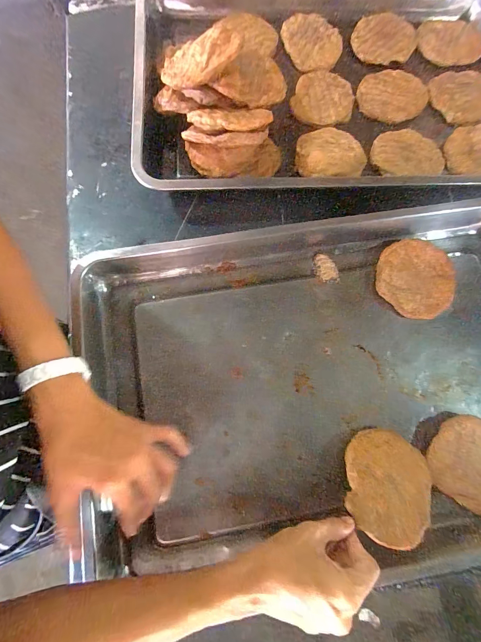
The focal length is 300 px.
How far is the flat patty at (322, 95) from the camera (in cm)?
47.3
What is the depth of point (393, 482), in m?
0.324
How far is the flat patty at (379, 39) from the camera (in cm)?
50.6
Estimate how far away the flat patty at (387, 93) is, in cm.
48.1
